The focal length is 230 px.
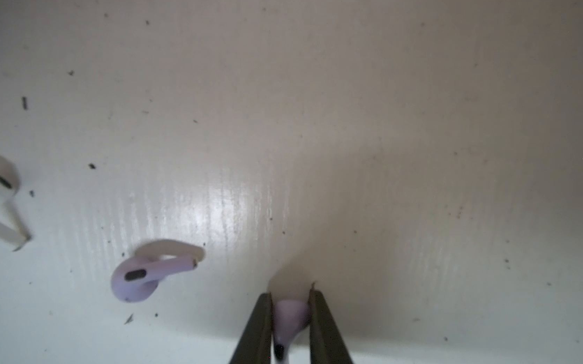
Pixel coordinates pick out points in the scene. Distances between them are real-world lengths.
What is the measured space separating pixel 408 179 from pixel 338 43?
0.050 metres

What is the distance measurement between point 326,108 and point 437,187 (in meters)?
0.048

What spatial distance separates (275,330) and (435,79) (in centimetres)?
10.0

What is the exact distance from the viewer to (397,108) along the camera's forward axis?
0.256 ft

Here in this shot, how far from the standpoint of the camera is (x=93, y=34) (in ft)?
0.251

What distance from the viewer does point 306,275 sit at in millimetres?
97

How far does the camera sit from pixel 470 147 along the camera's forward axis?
80 mm

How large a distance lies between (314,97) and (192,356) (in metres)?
0.119

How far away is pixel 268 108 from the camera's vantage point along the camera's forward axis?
0.080 m

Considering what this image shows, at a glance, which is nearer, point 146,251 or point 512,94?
point 512,94

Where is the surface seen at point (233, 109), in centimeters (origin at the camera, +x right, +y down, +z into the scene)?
(-2.0, -2.4, 8.1)

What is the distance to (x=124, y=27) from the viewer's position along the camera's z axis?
75mm

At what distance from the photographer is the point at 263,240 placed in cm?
9.4

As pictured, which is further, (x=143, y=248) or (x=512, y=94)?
(x=143, y=248)

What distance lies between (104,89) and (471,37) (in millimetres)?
123

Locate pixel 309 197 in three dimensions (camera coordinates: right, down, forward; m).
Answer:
(0.007, 0.005, 0.088)

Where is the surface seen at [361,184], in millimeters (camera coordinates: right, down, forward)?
(26, 1, 86)

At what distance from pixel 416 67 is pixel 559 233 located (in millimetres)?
77

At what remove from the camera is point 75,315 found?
0.107 m

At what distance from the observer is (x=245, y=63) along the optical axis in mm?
76
